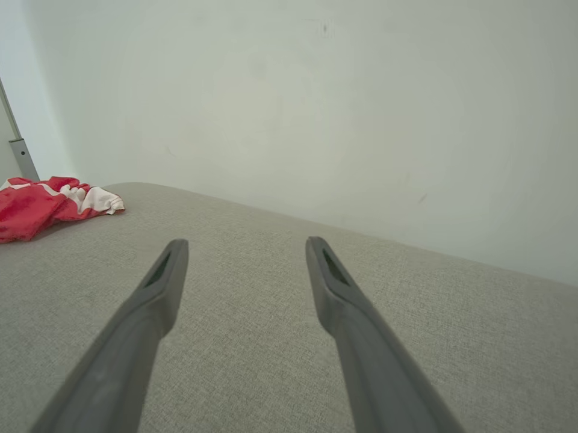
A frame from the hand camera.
Q: For this image, determine the depth of pixel column 557, row 64.
A) 0.228 meters
B) 0.373 meters
A: B)
Q: For this image, determine the depth of pixel column 49, row 65.
A) 0.179 meters
B) 0.392 meters
C) 0.857 meters
D) 1.875 meters
A: C)
Q: For this image, determine the depth of pixel column 49, row 288.
A) 0.373 meters
B) 0.550 meters
C) 0.253 meters
A: C)
Q: For this image, determine the depth of pixel column 24, row 415.
A) 0.152 meters
B) 0.265 meters
C) 0.087 meters
D) 0.462 meters
A: A)
Q: For this image, determine the depth of pixel column 245, row 33.
A) 0.056 meters
B) 0.119 meters
C) 0.540 meters
D) 0.253 meters
A: C)
